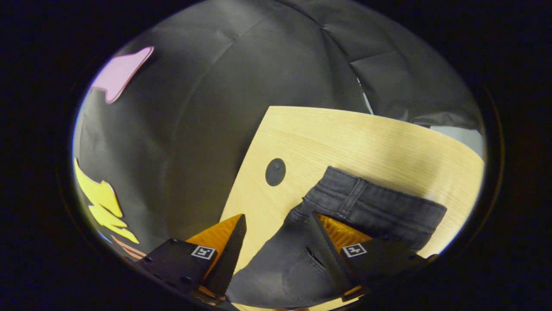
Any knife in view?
nope
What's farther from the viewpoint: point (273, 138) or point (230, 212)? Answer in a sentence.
From the camera's viewpoint, the farther of point (273, 138) and point (230, 212) is point (230, 212).
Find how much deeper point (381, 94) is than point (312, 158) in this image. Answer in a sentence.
Along the optical axis, point (381, 94) lies beyond point (312, 158) by 0.242 m.
